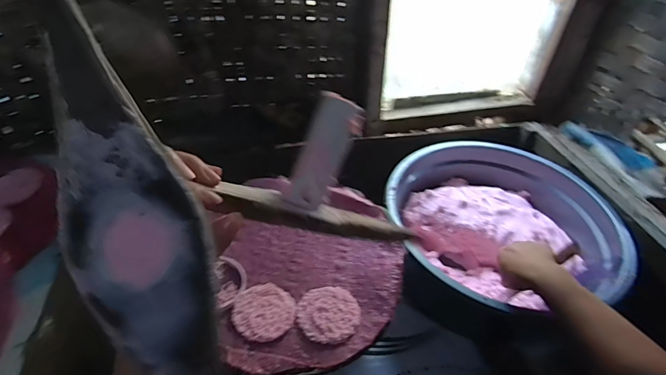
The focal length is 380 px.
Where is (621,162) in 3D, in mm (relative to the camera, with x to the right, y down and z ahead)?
(671, -58, 920)

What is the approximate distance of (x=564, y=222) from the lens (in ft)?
2.584

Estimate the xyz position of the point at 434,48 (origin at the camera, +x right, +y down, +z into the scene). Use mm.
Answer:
(357, -496, 1386)

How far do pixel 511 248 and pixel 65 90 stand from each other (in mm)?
586

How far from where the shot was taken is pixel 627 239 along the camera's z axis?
675 mm

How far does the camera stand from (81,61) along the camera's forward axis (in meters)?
0.174

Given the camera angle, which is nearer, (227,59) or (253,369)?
(253,369)

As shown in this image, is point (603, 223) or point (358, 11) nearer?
point (603, 223)

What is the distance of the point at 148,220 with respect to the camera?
0.587 feet

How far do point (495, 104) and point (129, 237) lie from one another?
1.001 m

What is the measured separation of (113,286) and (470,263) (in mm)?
760

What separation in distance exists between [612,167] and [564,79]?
0.251 meters

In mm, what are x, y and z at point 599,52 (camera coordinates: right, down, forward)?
(618, -313, 921)

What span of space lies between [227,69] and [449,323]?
71.3 centimetres

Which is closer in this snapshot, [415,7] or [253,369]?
[253,369]

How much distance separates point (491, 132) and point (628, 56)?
1.033ft

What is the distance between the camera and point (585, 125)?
98.0 cm

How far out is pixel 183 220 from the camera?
18.1 cm

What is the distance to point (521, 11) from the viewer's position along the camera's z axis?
1107 mm

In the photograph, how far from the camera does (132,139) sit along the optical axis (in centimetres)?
17.8

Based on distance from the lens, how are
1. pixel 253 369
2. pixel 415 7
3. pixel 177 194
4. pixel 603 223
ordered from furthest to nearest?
pixel 415 7
pixel 603 223
pixel 253 369
pixel 177 194

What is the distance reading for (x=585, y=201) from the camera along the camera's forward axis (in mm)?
761

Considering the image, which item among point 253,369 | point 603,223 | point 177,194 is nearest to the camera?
point 177,194
